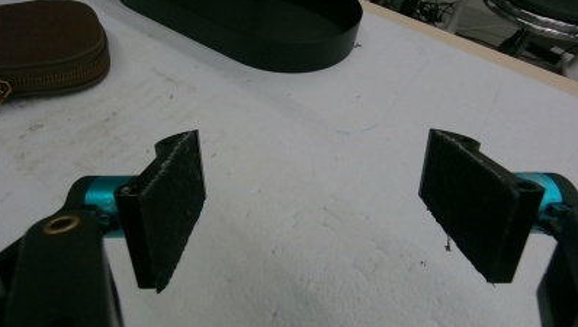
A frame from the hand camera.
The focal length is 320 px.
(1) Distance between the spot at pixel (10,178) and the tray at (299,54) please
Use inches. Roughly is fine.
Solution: 9
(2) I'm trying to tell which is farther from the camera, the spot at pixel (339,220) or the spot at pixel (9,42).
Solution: spot at pixel (9,42)
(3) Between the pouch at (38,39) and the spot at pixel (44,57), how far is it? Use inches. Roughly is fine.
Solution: 1
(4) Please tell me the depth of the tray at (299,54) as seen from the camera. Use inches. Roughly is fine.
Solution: 11
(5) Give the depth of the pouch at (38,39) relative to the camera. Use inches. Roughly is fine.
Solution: 9
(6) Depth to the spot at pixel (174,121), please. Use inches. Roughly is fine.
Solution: 9
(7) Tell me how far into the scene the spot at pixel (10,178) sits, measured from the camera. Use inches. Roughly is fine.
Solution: 8
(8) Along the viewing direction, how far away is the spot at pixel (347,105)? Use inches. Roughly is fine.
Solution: 10
